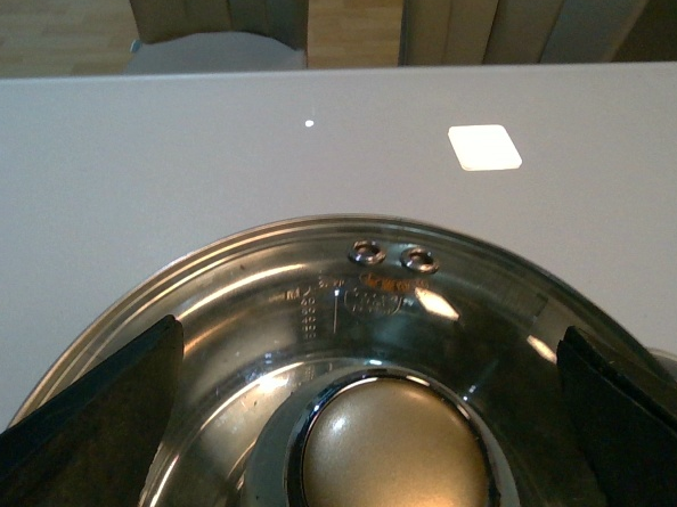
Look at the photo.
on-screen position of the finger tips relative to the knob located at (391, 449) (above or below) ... Above
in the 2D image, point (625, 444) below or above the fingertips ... Below
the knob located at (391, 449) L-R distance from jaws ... Right: 0.4 centimeters
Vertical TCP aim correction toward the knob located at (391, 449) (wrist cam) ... Down
